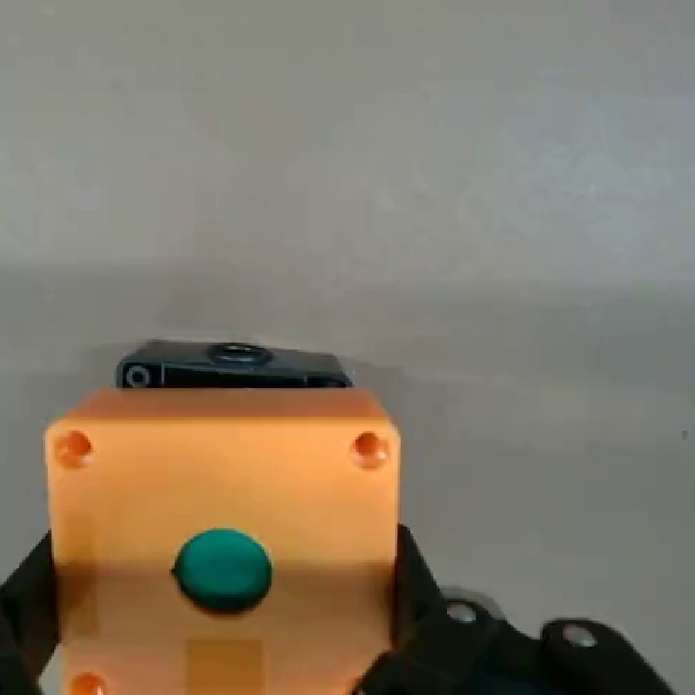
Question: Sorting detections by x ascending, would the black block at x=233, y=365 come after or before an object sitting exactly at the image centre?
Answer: before

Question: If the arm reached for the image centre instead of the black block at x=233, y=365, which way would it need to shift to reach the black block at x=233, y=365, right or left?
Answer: left

